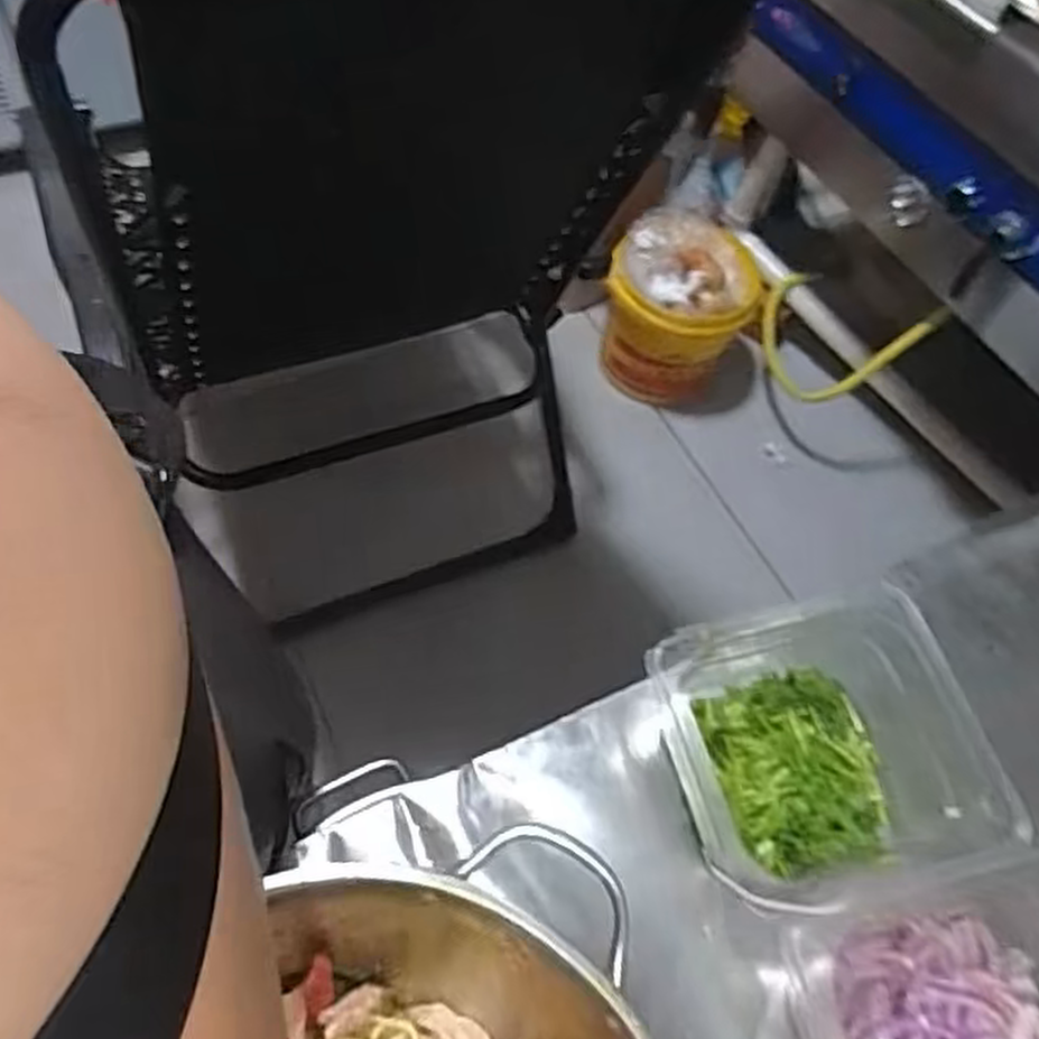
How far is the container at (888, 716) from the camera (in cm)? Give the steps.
Opposite edges: (682, 794), (966, 696)
Real size: about 18.5 cm
Size in pixels = sqrt((966 - 682)^2 + (794 - 696)^2) = 300 px
Focal length: about 880 px
Distance = focal length * real size / size in pixels = 880 * 18.5 / 300 = 54.3 cm
